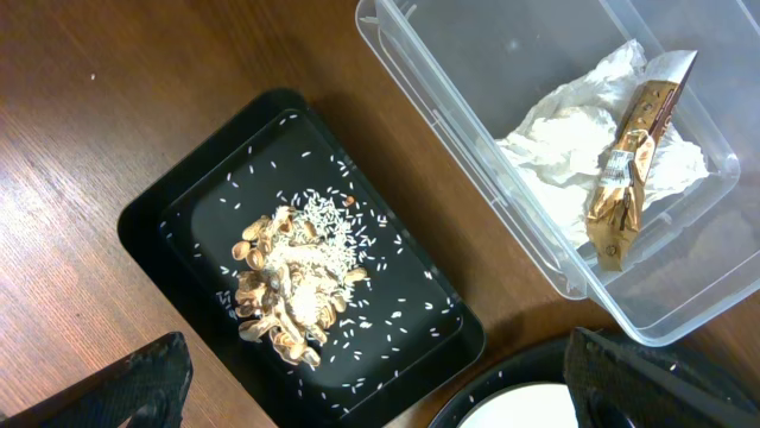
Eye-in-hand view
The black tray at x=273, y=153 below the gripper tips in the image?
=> no
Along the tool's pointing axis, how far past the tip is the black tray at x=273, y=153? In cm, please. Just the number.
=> 25.1
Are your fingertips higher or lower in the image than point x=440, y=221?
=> lower
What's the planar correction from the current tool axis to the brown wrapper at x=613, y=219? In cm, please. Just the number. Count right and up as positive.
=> 18.3, -6.4
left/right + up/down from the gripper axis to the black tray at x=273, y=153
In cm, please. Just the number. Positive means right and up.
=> -9.2, -2.7
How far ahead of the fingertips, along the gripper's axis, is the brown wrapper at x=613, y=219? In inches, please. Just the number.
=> 7.9
